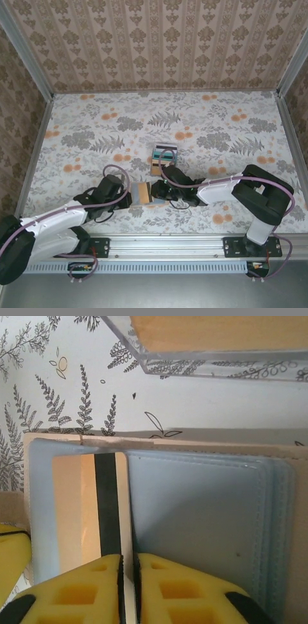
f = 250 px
[request] Is the orange card at x=73, y=509 left or right of the gripper, and by how much? Measure in cm. Digits only. Positive means right.
[reply] -2.6
[request] how far do the fingers have to go forward to get to the orange card at x=73, y=509
Measure in cm. Digits only.
[reply] 3.4
